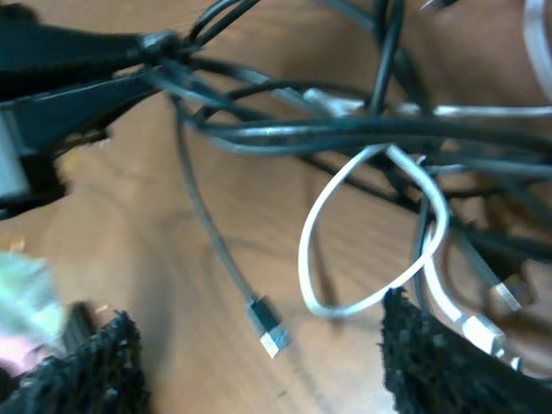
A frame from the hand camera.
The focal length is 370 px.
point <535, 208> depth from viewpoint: 6.7 in
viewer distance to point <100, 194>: 23.4 in
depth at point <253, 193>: 12.4 in
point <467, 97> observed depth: 8.2 in
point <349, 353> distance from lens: 8.5 in
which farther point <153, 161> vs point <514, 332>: point <153, 161>
